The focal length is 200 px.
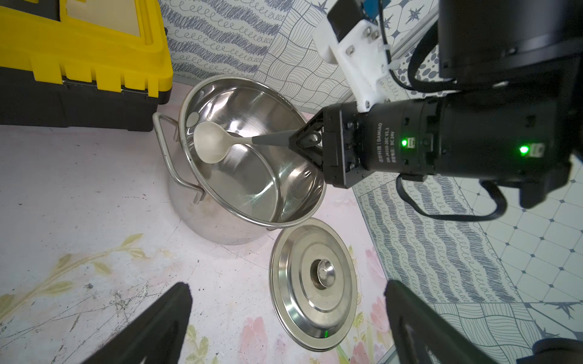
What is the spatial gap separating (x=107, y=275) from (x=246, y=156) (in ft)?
1.06

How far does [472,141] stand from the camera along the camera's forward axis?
0.405 feet

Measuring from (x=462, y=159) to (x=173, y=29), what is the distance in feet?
1.75

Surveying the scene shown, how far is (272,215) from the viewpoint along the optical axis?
481 millimetres

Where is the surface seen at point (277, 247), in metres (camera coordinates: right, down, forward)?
(-0.021, 0.147, 0.460)

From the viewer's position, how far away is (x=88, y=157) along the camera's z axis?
1.094 ft

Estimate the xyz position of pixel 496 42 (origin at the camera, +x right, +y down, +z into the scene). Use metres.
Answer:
(0.104, -0.062, 0.101)

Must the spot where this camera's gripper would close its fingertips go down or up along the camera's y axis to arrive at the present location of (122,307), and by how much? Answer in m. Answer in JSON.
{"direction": "down", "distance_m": 0.122}

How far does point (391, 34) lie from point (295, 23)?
31.6 cm

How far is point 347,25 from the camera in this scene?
0.550ft

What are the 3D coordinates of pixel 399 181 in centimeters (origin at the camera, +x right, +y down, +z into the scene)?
(9.9, 0.4, 18.0)

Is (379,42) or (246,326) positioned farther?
(246,326)

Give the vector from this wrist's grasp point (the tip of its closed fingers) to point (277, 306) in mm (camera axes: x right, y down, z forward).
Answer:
(-21, 192, 312)

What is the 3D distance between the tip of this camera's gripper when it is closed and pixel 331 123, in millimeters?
119

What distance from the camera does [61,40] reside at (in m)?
0.22

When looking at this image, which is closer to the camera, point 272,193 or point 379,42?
point 379,42

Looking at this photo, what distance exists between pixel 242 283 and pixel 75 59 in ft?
1.27

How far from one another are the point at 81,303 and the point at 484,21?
46.5cm

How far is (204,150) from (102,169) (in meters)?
0.16

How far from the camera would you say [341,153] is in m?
0.16

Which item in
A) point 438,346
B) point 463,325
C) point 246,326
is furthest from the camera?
point 463,325

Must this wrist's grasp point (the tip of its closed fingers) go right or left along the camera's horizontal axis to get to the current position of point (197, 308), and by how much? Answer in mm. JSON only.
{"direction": "left", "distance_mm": 147}

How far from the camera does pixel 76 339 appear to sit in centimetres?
25.4

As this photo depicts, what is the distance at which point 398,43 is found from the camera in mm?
641

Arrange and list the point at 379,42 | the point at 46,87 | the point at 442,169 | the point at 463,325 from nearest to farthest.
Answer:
the point at 442,169
the point at 379,42
the point at 46,87
the point at 463,325

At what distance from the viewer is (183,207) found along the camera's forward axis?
1.109 feet

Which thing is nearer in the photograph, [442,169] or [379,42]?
[442,169]
